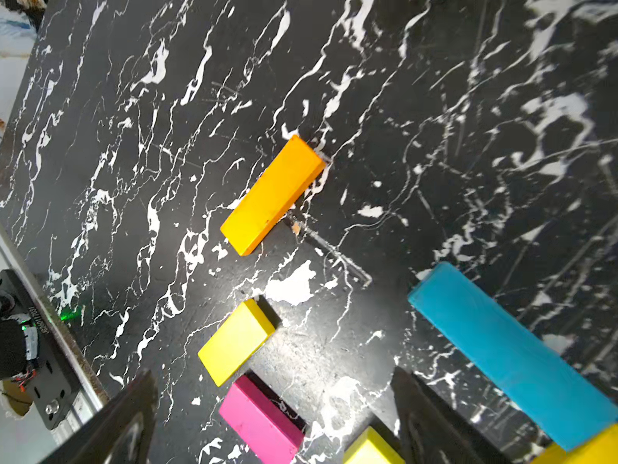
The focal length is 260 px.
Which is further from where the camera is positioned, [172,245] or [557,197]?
[172,245]

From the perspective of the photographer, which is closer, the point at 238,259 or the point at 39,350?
the point at 238,259

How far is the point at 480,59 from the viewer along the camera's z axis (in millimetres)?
165

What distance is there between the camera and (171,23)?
0.234m

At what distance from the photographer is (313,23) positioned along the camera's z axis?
0.639 ft

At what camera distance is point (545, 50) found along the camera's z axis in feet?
0.516

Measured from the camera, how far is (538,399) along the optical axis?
5.53 inches

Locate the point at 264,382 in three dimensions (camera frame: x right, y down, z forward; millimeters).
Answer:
(-36, 109, 197)

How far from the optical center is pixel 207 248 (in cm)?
21.6

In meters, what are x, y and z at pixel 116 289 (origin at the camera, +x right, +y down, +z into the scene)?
(-0.200, 0.056, 0.246)

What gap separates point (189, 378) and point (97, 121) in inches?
10.68

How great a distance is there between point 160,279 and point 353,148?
200 mm

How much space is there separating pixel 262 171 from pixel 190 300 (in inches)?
4.83

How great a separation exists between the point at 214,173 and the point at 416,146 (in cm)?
15.4

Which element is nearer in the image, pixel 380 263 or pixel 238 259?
pixel 380 263

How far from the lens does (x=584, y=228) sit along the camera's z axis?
0.150 metres

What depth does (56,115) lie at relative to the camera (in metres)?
0.284

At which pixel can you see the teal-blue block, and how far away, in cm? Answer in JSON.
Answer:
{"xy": [510, 352], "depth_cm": 14.4}
